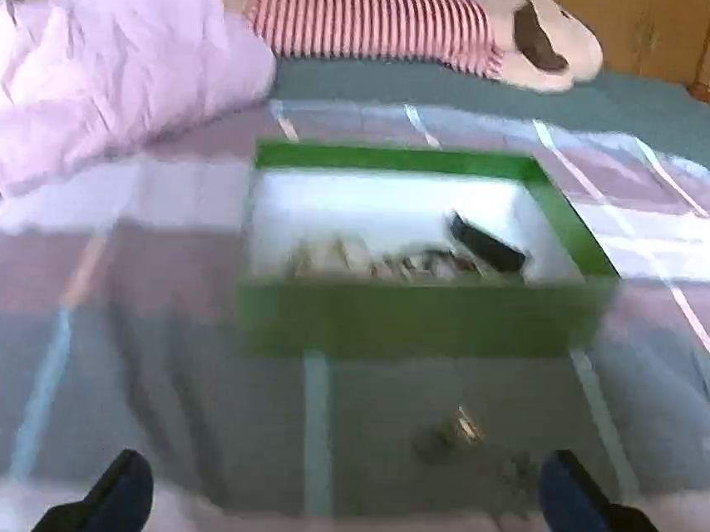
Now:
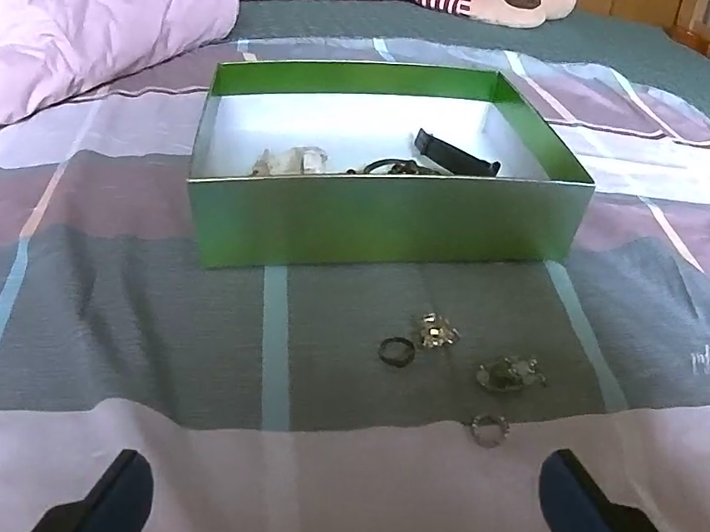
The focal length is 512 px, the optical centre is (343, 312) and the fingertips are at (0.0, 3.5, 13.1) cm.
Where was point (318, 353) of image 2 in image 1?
[356, 445]
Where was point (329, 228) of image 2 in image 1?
[369, 321]
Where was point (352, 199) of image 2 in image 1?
[393, 296]
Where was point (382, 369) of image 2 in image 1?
[416, 462]
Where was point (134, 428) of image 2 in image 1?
[177, 509]
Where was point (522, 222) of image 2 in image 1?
[551, 316]
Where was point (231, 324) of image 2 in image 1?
[274, 412]
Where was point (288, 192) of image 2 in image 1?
[331, 287]
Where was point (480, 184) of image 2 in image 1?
[514, 282]
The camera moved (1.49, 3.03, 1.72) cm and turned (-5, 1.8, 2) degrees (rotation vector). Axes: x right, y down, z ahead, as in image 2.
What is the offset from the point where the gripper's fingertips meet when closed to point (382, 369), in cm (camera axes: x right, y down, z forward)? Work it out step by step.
Same point in image 1: (416, 462)
Lens distortion: too large to triangulate
Depth by eye: about 29.2 cm
Right of the camera = (x - centre x) * depth / focal length = (382 - 343) * 29.2 / 512 = 2.2 cm
Down from the camera = (y - centre y) * depth / focal length = (369 - 312) * 29.2 / 512 = 3.3 cm
From the fingertips = (right, down, depth) - fingertips = (2.2, 3.3, 29.2) - (0.0, 3.5, 13.1) = (2.2, -0.2, 16.1) cm
Would closing now pinch that exact spot? no
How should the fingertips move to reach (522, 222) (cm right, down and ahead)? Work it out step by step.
Same point in image 1: (551, 316)
Lens distortion: too large to triangulate
Depth by eye: about 33.5 cm
Right of the camera: about 12.3 cm
Down from the camera: about -6.2 cm
From the fingertips = (right, down, depth) - fingertips = (12.3, -6.2, 33.5) - (0.0, 3.5, 13.1) = (12.3, -9.7, 20.4) cm
Would closing now pinch that exact spot? no
